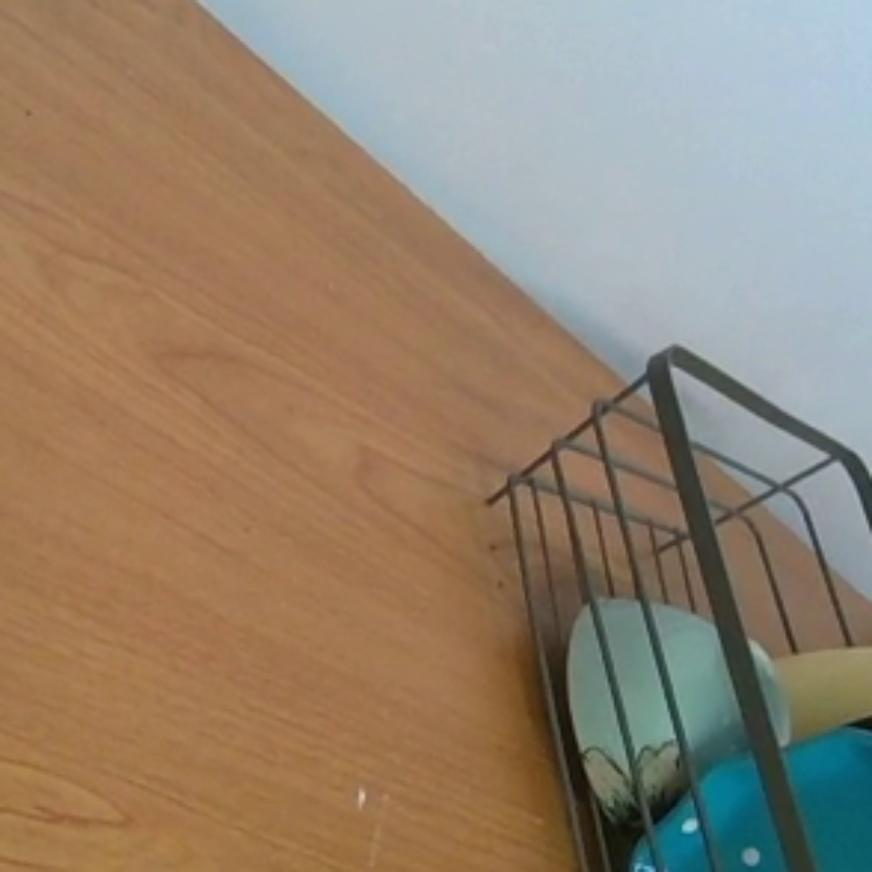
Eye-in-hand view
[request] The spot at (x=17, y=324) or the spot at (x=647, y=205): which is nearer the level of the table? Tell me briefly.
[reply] The spot at (x=17, y=324) is lower.
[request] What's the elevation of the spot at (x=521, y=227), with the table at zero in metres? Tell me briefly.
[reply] Its height is 0.026 metres.
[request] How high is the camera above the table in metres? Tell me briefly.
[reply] It's 0.268 metres up.
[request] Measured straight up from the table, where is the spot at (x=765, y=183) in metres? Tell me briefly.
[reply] It's 0.140 metres up.
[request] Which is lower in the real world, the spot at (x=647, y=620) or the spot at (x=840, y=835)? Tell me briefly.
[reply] It's the spot at (x=647, y=620).
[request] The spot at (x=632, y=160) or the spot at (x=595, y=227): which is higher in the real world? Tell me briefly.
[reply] The spot at (x=632, y=160) is higher.
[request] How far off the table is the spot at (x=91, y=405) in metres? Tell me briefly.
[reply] Its height is 0.000 metres.
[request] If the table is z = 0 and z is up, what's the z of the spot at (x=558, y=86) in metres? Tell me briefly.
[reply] It's 0.093 metres up.
